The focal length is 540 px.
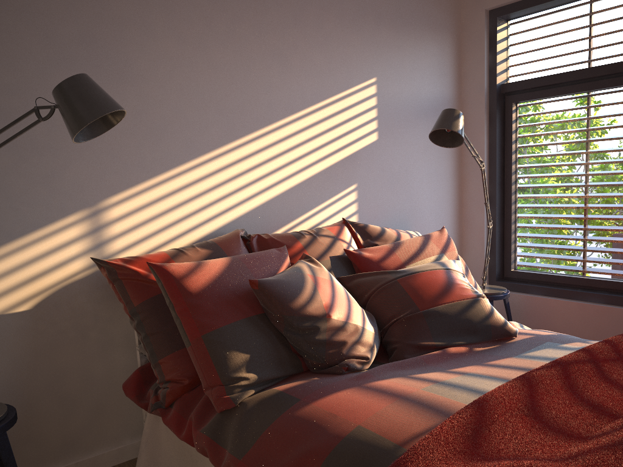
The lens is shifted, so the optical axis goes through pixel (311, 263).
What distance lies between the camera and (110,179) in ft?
7.74

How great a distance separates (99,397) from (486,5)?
3.40 m

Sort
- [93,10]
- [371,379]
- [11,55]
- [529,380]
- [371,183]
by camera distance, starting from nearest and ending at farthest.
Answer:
[529,380] → [371,379] → [11,55] → [93,10] → [371,183]

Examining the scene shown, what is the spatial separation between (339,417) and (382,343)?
2.53 ft

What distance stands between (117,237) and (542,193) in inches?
110

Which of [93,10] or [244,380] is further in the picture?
[93,10]

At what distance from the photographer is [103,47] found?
2.29m

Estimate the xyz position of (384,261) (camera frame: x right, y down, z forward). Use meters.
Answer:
(0.37, -0.01, 2.71)

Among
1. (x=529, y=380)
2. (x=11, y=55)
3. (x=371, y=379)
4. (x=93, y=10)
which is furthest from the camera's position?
(x=93, y=10)

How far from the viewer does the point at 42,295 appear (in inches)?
87.6

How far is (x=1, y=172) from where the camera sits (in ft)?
6.87

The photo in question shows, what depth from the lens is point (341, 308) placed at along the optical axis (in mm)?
2171

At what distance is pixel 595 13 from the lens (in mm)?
3286

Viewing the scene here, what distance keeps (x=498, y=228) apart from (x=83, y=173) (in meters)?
2.81

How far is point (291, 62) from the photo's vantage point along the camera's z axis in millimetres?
2914

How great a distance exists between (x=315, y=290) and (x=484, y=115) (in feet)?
7.54

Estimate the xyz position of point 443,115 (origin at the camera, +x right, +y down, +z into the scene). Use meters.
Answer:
(0.73, -0.81, 2.95)

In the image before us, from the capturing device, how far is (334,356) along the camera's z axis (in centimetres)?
203

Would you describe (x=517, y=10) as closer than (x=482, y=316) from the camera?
No

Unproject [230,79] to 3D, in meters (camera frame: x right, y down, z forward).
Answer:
(-0.41, -0.92, 2.69)

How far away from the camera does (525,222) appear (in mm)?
3808

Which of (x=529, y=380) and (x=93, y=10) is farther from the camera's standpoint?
(x=93, y=10)

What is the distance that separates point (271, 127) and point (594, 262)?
2.25m
